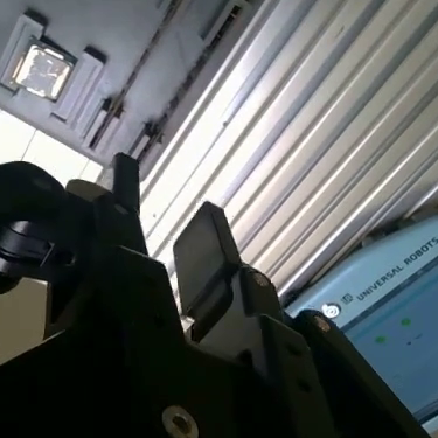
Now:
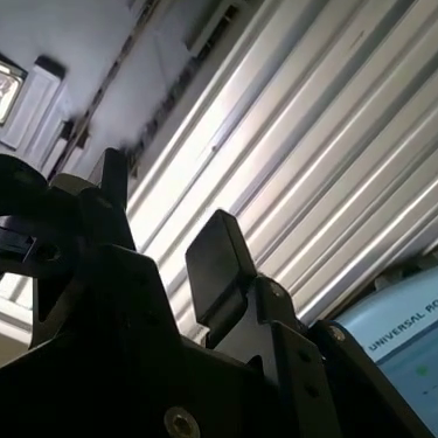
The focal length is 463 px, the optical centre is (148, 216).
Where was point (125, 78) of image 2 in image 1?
[153, 64]
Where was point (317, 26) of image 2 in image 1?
[306, 22]
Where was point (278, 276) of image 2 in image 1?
[280, 236]
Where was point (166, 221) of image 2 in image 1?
[184, 184]
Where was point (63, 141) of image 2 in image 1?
[104, 113]
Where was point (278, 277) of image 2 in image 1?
[279, 239]
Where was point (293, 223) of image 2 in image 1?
[291, 188]
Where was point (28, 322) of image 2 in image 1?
hidden
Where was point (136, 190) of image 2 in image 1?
[160, 158]
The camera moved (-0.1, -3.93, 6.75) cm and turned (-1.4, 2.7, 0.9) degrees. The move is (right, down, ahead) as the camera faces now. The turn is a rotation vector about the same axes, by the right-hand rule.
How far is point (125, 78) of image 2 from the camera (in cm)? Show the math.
In image 1: (153, 64)
Lens distortion: small
With the camera's turn undone = (153, 64) rotated by (1.4, -2.7, -0.9) degrees = (129, 51)
Disparity in y = 51 - 78 = -27 px
Pixels from centre = 51 - 216 = -165 px
Depth = (focal length * move down - pixels from centre * move ahead) / disparity = (463 * (-3.93) - (-165) * 6.75) / (-27) = (-1819.59 - (-1113.75)) / (-27) = -705.84 / (-27) = 26.1 cm
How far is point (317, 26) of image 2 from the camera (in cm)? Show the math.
In image 1: (306, 22)
Lens distortion: small
With the camera's turn undone = (306, 22) rotated by (1.4, -2.7, -0.9) degrees = (280, 9)
Disparity in x = 280 - 317 = -37 px
Pixels from centre = 280 - 148 = 132 px
Depth = (focal length * move right - pixels from centre * move ahead) / disparity = (463 * (-0.1) - 132 * 6.75) / (-37) = (-46.3 - 891) / (-37) = -937.3 / (-37) = 25.3 cm
